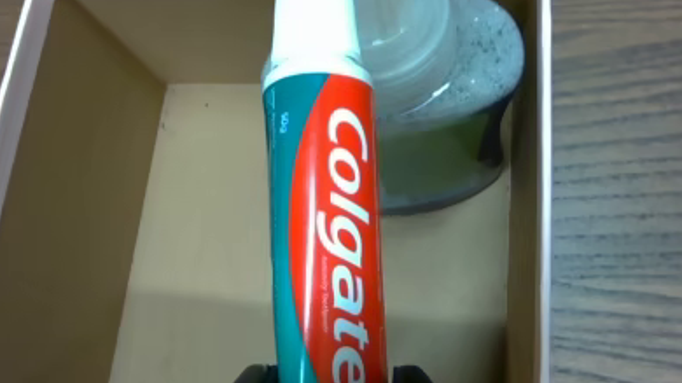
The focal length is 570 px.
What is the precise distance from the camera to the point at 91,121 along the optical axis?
245mm

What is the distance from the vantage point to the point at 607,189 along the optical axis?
250mm

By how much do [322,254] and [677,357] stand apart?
8.11 inches

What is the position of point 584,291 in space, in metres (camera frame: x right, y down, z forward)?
(0.102, 0.042, 0.240)

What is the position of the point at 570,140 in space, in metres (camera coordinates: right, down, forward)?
(0.104, -0.023, 0.259)

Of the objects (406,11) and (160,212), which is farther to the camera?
(160,212)

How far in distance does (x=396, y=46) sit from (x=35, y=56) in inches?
5.66

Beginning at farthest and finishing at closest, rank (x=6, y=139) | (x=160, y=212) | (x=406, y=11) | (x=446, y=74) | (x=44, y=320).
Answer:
(x=160, y=212) > (x=44, y=320) > (x=6, y=139) > (x=446, y=74) > (x=406, y=11)

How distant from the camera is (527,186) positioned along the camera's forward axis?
0.190 meters

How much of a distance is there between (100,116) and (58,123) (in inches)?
1.07

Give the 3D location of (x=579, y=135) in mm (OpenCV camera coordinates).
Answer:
(108, -25, 259)

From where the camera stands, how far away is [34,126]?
8.28 inches

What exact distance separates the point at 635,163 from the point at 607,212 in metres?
0.026

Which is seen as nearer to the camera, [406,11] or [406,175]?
[406,11]

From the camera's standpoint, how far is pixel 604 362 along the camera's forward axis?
232mm

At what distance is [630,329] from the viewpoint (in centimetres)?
23.3

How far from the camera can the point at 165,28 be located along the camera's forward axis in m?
0.248

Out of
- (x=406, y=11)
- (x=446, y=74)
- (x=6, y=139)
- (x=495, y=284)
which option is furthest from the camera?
(x=495, y=284)

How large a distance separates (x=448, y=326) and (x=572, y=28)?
153 mm

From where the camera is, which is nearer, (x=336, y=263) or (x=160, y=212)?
(x=336, y=263)

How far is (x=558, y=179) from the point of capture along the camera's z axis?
10.06 inches

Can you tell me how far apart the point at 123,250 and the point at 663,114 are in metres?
0.259

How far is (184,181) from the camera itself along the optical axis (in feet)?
0.951
